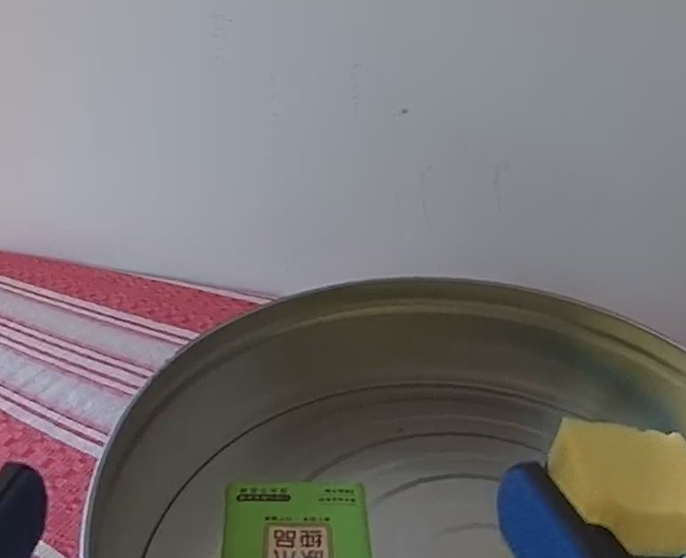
Between the point at (265,252) and the point at (443,455), which is at greater depth?
the point at (265,252)
What's the depth to the point at (202,301)? In millimeters, please.
373 mm
Guess how far the point at (311,57) is from the lens. In millimeters, please.
319 mm
distance from camera to the point at (541,474)? In millimeters, please.
103 mm
What's the camera's distance to the point at (246,400)? In millimeters, please.
231 mm
